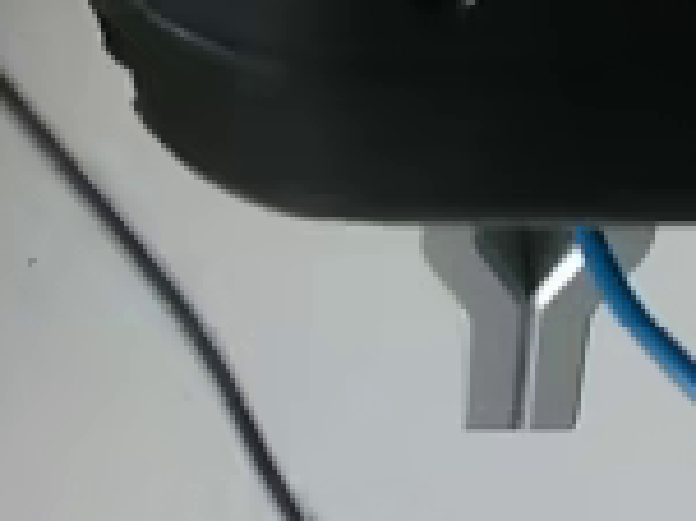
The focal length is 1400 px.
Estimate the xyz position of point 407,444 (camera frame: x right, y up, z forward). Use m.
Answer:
(0.014, -0.043, 0.320)

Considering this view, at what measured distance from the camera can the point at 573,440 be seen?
0.993ft

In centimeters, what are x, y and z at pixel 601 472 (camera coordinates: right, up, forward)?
(5.4, -4.5, 29.6)

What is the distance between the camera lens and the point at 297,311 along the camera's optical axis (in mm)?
357

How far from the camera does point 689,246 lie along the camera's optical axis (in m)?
0.31

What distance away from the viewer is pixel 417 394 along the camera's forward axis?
327 millimetres

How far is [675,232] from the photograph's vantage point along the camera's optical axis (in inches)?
12.51

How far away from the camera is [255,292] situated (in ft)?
1.20

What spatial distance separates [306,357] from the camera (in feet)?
1.14

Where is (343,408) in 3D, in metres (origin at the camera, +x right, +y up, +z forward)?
(-0.001, -0.035, 0.334)

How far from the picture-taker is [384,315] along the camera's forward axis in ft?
1.13

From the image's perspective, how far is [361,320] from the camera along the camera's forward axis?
0.35 meters
